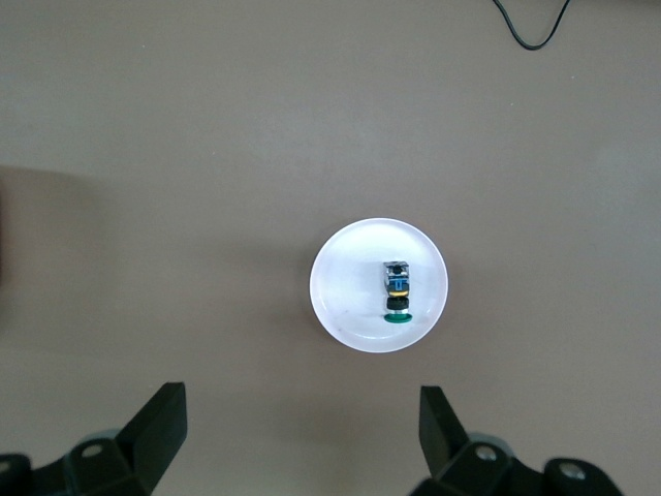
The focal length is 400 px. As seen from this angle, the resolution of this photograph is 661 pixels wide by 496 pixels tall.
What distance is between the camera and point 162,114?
1.737 ft

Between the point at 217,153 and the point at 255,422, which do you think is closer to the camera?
the point at 217,153

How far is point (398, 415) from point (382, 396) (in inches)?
1.50

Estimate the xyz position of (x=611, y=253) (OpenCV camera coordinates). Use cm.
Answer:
(38.4, 0.6, 54.5)

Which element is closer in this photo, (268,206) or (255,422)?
(268,206)

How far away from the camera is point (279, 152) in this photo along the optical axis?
534 mm

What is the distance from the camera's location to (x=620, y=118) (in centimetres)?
52.2

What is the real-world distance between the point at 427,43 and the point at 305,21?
0.525ft

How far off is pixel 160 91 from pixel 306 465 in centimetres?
56.6

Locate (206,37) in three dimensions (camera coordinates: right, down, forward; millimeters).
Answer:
(-165, -276, 516)

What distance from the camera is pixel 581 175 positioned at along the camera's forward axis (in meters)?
0.53

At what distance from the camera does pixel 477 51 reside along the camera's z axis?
0.51m

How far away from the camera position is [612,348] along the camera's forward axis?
22.12 inches

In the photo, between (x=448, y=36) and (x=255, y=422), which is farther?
(x=255, y=422)

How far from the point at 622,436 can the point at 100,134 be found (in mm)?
851

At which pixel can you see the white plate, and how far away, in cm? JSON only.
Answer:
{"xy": [346, 289], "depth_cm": 55.1}

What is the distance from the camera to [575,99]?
52.0cm

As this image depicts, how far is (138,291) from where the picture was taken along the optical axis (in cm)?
56.0
